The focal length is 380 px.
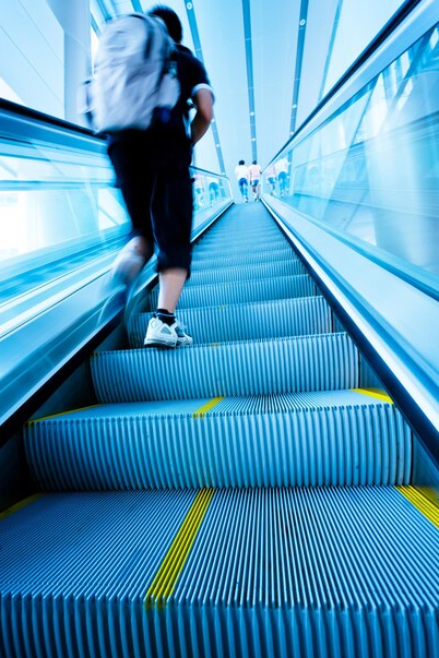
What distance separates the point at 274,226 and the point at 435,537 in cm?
513

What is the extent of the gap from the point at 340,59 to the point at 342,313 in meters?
13.2

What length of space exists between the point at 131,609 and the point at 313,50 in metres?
18.5

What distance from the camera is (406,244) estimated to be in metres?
1.89

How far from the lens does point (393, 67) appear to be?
1.97 meters

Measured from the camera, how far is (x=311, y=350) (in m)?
1.79

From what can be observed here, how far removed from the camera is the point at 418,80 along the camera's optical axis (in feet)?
6.37

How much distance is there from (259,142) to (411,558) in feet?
83.0

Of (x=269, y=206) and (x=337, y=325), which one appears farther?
(x=269, y=206)

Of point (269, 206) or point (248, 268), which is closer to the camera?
point (248, 268)

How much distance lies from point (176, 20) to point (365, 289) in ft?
5.62

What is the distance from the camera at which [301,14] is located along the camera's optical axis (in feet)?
42.0

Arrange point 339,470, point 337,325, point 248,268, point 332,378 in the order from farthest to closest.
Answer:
1. point 248,268
2. point 337,325
3. point 332,378
4. point 339,470

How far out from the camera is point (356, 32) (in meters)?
9.08

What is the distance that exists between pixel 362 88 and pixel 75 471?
2.49 metres

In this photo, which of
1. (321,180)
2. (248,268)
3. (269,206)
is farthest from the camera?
(269,206)

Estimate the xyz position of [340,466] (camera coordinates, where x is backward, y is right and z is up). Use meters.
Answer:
(-1.25, 0.39, -0.45)

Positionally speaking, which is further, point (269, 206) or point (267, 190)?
point (267, 190)

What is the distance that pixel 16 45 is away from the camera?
287 inches

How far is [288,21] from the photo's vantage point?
42.3 ft

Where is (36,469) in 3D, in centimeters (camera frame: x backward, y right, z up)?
(-139, -66, -51)

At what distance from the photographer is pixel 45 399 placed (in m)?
1.54

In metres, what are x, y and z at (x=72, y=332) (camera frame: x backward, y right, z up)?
(-1.86, -0.71, -0.02)
